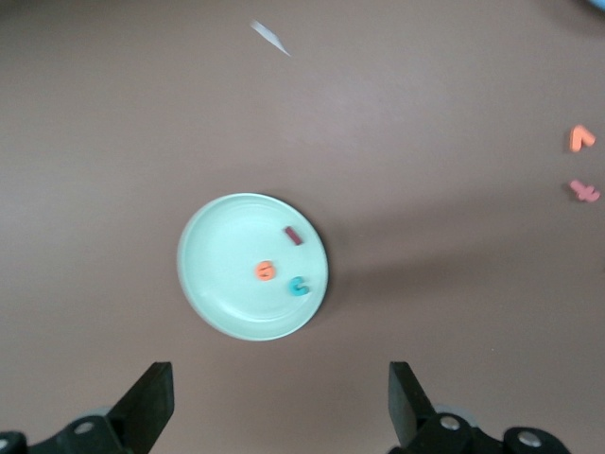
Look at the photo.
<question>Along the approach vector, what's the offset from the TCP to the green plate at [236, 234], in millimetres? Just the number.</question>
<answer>322</answer>
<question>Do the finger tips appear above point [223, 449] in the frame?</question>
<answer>yes</answer>
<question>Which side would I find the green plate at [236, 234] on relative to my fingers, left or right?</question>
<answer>left</answer>
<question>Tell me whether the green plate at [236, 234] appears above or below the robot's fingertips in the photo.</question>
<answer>above</answer>
